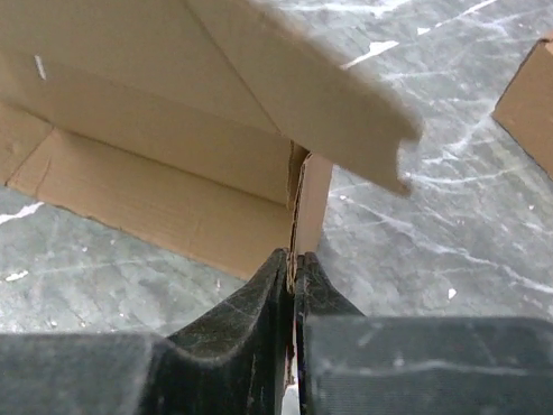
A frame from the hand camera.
How far would I have to move to get from point (206, 192) to point (191, 274) in a straight line (metres)? -> Approximately 0.045 m
How far does point (206, 192) lie from the point of view of this shot (metres)? -> Approximately 0.248 m
Camera-wise, point (120, 347) or point (191, 274), which is closer? -> Point (120, 347)
Does the camera see point (318, 280) from a shorter distance than point (519, 226)? (yes/no) -> Yes
